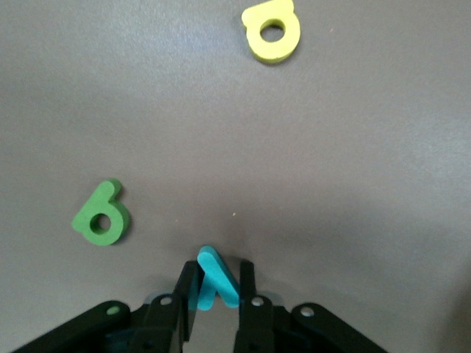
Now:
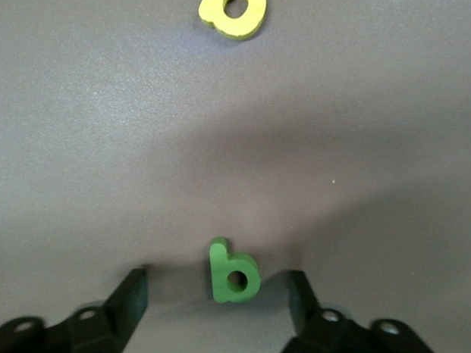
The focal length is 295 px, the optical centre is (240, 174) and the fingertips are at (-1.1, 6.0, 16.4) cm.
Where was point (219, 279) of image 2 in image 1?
[89, 210]
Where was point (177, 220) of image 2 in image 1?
[99, 140]
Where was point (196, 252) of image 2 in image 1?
[91, 177]
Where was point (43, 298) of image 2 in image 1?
out of view
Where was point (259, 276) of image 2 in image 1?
[120, 234]
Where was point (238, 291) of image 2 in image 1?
[94, 232]
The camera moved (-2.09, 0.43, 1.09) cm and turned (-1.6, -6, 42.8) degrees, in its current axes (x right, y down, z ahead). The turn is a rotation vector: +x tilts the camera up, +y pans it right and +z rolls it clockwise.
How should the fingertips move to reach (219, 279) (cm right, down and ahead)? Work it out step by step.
In image 1: (89, 210)
Lens distortion: small
Corrected for the turn = (89, 210) rotated by (1.6, 6, -42.8) degrees = (182, 279)
Shift in x = 182 - 219 = -37 px
Pixels from centre = 182 - 240 = -58 px
Depth = (focal length * move right - pixels from centre * move ahead) / shift = (295 * (-2.09) - (-58) * 1.09) / (-37) = (-616.55 - (-63.22)) / (-37) = -553.33 / (-37) = 15.0 cm
Right of the camera = (x - centre x) * depth / focal length = (219 - 240) * 15.0 / 295 = -1.1 cm
Down from the camera = (y - centre y) * depth / focal length = (279 - 174) * 15.0 / 295 = 5.3 cm
From the fingertips = (right, down, depth) - fingertips = (-1.1, 5.3, 15.0) - (-1.1, 6.0, 16.4) = (0.0, -0.7, -1.4) cm
If I closed now, would that point be between the fingertips? yes
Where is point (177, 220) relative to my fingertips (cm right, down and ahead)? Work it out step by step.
In image 1: (99, 140)
Lens distortion: small
Corrected for the turn = (99, 140) rotated by (1.6, 6, -42.8) degrees = (144, 224)
Shift in x = 144 - 177 = -33 px
Pixels from centre = 144 - 240 = -96 px
Depth = (focal length * move right - pixels from centre * move ahead) / shift = (295 * (-2.09) - (-96) * 1.09) / (-33) = (-616.55 - (-104.64)) / (-33) = -511.91 / (-33) = 15.5 cm
Right of the camera = (x - centre x) * depth / focal length = (177 - 240) * 15.5 / 295 = -3.3 cm
Down from the camera = (y - centre y) * depth / focal length = (220 - 174) * 15.5 / 295 = 2.4 cm
From the fingertips = (right, down, depth) - fingertips = (-3.3, 2.4, 15.5) - (-1.1, 6.0, 16.4) = (-2.2, -3.6, -0.9) cm
If I closed now, would that point be between the fingertips? no
